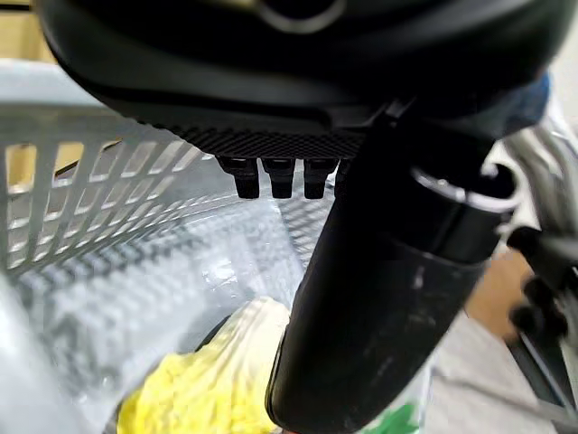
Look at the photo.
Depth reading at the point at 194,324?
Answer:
29.1 centimeters.
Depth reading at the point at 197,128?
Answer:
6.4 centimeters.
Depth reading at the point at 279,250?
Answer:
39.3 centimeters.
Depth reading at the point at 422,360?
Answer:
6.7 centimeters.
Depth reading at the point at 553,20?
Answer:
3.6 centimeters.
